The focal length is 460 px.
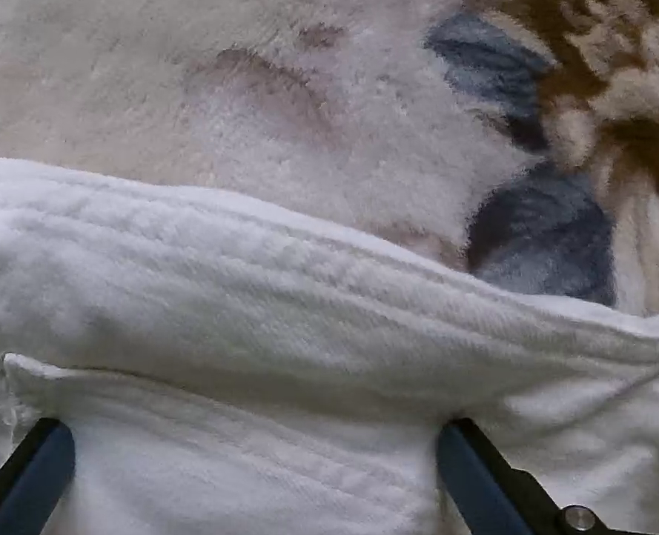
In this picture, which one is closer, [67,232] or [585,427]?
[67,232]

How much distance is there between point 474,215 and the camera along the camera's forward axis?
3.87 inches

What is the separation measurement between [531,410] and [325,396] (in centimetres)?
5.1

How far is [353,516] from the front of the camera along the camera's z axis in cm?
9.2

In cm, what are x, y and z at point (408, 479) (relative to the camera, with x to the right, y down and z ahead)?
(1.9, 4.7, 9.5)

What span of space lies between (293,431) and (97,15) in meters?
0.109

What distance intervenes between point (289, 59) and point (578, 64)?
76 mm

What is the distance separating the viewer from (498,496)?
0.248ft

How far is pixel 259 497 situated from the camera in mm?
88

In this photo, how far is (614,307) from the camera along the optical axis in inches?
4.03

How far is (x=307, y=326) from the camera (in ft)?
0.279

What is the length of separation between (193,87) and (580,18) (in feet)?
0.348

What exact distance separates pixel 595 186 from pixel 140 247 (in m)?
0.107

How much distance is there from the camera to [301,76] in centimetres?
9.3

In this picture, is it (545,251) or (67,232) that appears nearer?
(67,232)

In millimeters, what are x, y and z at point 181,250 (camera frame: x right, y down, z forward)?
(-27, -3, 81)

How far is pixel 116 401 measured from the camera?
0.088m

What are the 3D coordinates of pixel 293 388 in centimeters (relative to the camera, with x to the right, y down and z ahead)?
(-0.7, 2.4, 8.9)

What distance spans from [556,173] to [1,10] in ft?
0.496

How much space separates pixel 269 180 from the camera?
3.70 inches
